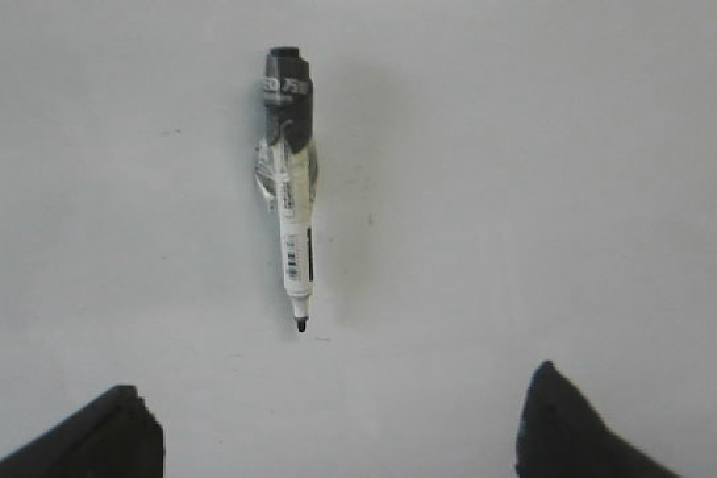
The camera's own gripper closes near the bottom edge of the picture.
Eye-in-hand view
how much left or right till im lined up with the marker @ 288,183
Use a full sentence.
Relative to the jaws, the side-to-side position of the marker @ 288,183 is 19 mm to the left.

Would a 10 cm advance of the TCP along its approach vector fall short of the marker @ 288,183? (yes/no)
yes

